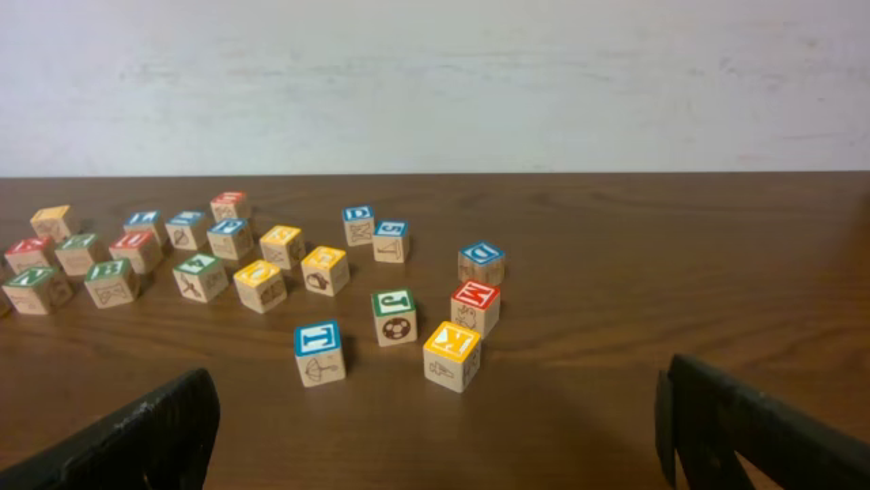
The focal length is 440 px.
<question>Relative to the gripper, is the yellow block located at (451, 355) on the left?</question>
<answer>no</answer>
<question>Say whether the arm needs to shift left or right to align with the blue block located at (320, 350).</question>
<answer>left</answer>
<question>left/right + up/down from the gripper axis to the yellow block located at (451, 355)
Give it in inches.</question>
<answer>right by 0.5 in, down by 4.5 in</answer>
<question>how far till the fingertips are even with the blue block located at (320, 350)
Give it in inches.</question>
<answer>roughly 6.5 in</answer>
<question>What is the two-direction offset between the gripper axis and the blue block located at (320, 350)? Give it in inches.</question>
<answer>left by 3.0 in, down by 4.6 in</answer>
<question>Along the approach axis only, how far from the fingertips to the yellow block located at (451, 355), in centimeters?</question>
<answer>roughly 16.0 cm</answer>
